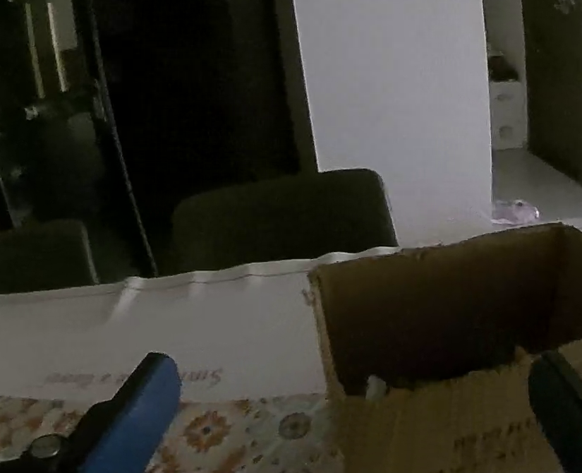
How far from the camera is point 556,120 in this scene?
2590 mm

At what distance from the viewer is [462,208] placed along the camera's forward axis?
1429mm

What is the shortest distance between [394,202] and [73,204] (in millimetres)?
1259

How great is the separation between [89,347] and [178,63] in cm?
116.1

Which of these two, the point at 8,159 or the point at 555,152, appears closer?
the point at 8,159

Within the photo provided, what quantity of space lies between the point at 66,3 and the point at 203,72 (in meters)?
0.621

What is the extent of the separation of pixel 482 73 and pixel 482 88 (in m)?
0.052

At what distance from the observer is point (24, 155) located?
154.6 centimetres

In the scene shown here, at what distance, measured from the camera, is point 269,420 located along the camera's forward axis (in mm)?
394

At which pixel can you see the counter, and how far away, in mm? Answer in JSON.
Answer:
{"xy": [92, 334], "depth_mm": 587}

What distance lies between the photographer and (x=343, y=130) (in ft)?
4.353

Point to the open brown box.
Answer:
(473, 362)

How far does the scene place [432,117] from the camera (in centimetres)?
129.7

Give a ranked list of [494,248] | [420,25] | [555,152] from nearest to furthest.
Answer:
[494,248] < [420,25] < [555,152]

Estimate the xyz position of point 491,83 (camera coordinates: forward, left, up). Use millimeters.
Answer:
(2989, -1537, 1210)

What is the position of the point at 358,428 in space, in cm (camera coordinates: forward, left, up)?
(21.6, -3.4, -10.4)

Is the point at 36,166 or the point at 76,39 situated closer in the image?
the point at 76,39

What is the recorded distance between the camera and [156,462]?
363mm

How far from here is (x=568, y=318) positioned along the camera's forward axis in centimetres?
33.0
